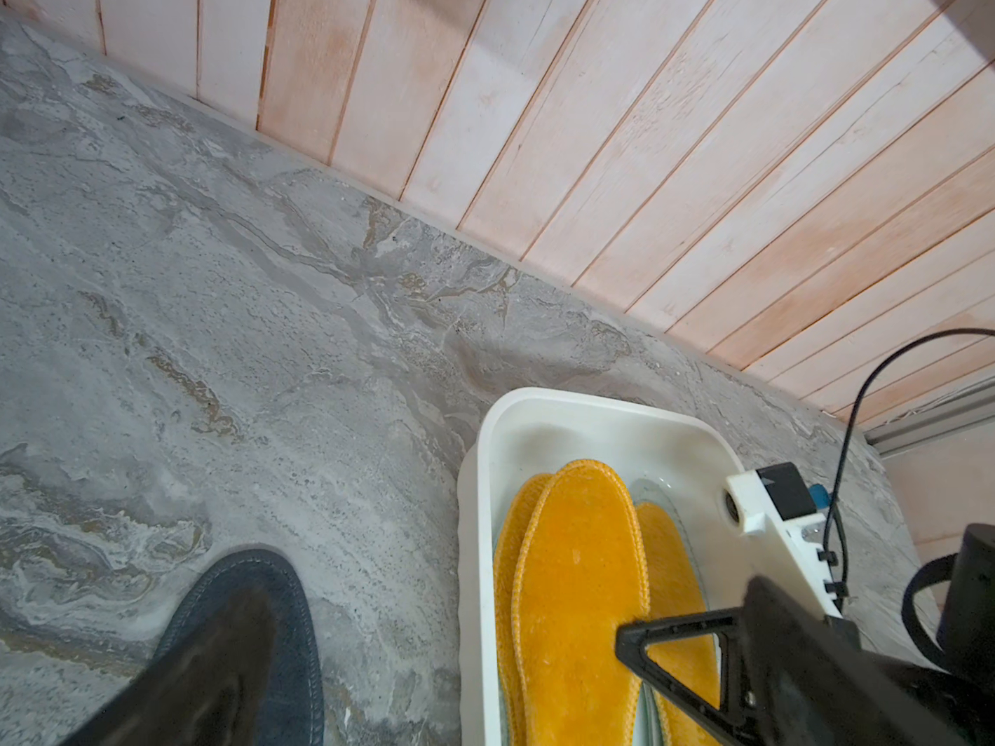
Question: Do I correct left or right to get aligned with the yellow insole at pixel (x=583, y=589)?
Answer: That's right.

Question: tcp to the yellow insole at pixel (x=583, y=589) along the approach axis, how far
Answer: 12.8 centimetres from the fingertips.

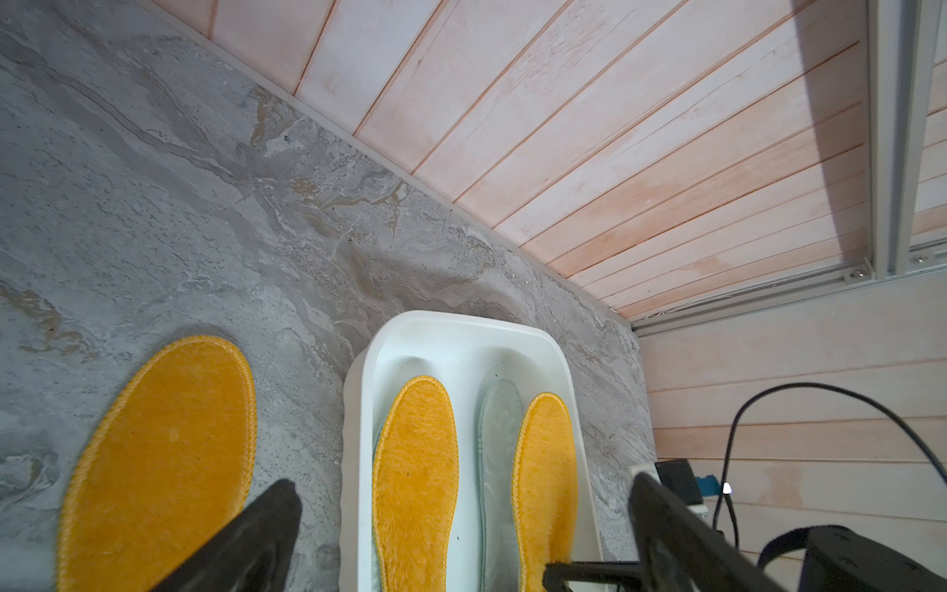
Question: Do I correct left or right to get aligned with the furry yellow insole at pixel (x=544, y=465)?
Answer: That's right.

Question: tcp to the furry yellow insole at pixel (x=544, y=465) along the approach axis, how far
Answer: 14.5 centimetres from the fingertips.

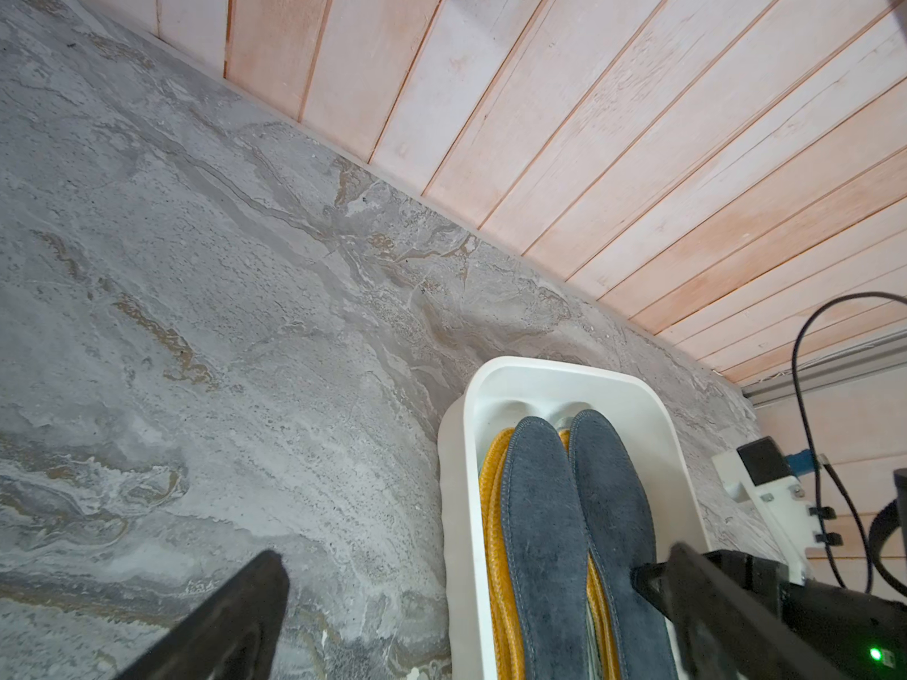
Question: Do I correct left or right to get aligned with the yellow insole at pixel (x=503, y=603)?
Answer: That's right.

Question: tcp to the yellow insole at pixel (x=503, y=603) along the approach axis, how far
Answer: 8.7 centimetres from the fingertips.

